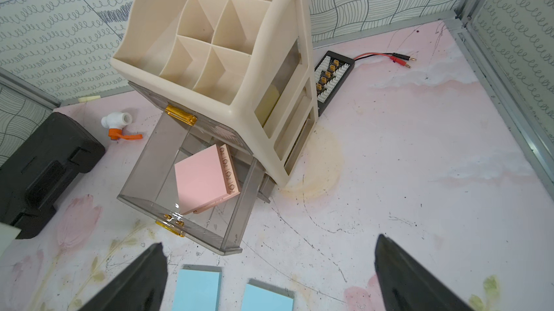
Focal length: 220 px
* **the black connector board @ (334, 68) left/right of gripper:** right
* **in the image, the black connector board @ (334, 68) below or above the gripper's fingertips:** above
